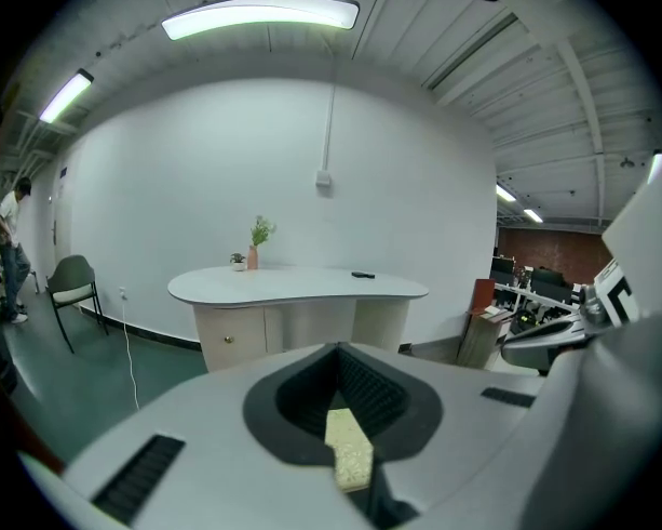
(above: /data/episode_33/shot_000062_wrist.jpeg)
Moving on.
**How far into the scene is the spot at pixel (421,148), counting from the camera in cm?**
102.8

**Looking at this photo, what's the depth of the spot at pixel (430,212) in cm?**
111.9

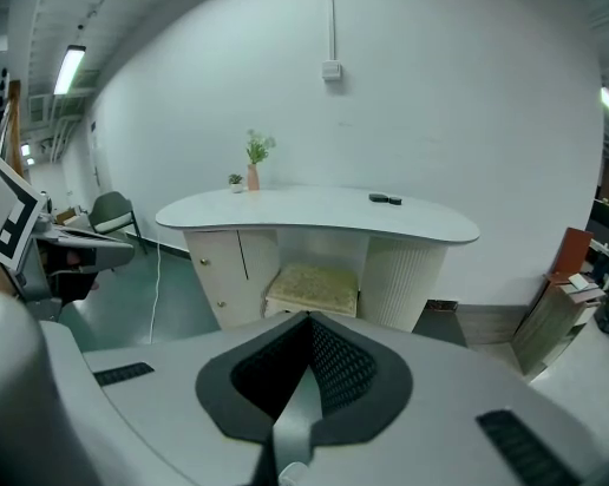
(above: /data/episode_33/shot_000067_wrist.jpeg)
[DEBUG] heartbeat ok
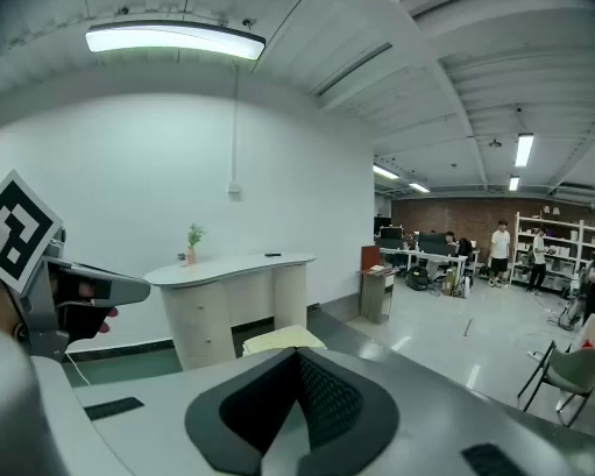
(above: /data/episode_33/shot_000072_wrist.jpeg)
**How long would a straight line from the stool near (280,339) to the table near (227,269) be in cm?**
49.9

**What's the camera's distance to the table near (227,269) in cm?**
99.0

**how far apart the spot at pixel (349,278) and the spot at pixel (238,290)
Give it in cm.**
140.2

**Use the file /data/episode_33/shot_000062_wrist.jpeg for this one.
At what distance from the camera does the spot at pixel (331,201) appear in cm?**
100.4

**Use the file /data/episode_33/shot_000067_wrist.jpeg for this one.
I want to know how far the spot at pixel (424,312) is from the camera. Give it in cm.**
91.3

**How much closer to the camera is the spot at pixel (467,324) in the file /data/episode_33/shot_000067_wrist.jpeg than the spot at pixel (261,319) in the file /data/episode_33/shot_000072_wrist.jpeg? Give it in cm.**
85.9

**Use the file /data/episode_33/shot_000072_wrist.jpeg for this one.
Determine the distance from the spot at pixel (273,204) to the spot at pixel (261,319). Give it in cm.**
111.3

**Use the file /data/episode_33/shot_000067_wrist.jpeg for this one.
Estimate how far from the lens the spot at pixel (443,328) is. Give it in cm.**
76.9

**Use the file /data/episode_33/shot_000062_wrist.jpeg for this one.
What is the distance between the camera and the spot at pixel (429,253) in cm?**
116.9

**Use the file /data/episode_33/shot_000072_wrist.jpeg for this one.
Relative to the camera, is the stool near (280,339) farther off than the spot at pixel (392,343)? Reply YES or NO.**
NO

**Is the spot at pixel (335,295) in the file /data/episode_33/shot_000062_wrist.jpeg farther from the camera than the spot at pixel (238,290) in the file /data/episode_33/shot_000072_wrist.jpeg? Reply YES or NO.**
NO

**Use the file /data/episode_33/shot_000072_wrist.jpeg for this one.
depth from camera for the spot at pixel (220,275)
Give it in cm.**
88.9

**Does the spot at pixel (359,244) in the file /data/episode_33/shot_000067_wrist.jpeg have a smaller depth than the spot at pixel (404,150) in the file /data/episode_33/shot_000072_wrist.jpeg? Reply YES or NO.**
YES

